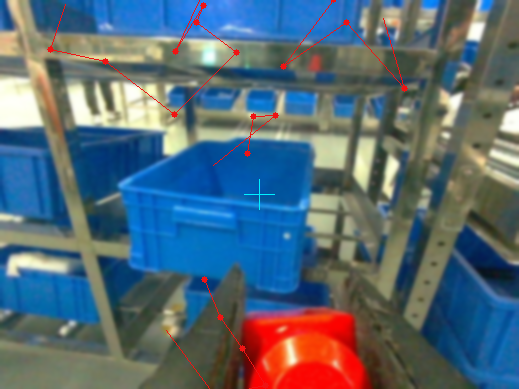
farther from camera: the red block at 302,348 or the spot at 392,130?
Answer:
the spot at 392,130
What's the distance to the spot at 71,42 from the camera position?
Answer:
~52.6 centimeters
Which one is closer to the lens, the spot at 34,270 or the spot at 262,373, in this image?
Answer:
the spot at 262,373
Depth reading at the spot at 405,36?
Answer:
~96.3 centimeters
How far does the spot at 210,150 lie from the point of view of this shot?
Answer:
~89.0 centimeters
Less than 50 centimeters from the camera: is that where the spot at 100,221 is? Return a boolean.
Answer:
false
